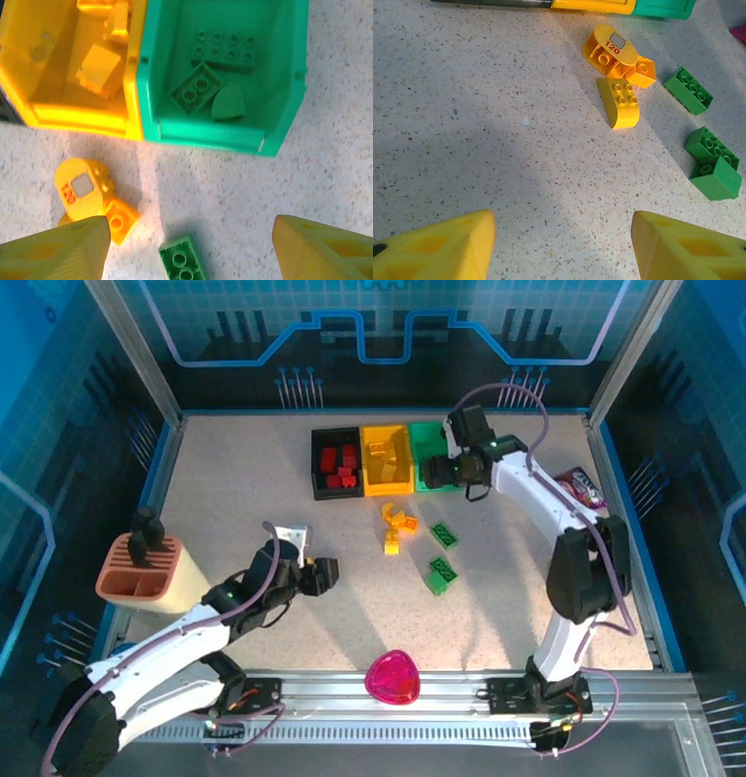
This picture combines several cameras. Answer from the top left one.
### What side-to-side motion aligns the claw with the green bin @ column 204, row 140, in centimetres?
right by 1.3 centimetres

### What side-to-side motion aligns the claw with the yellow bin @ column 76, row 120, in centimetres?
left by 10.6 centimetres

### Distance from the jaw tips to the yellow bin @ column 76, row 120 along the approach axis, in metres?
0.133 metres

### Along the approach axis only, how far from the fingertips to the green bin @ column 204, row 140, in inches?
4.6 inches

